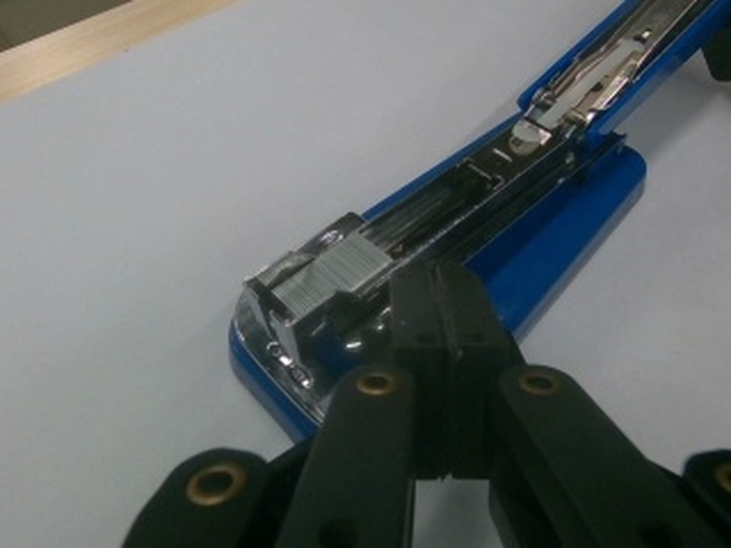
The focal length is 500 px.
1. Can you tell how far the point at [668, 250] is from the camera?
14.2cm
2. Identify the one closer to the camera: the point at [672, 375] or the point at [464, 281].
the point at [464, 281]
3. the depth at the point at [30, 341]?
14.0cm
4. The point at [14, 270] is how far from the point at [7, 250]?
1.1cm
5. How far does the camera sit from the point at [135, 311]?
14.3cm
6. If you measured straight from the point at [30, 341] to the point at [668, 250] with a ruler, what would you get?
18.4cm
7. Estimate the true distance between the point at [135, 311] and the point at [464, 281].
10.0cm
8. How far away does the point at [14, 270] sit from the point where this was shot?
15.6cm
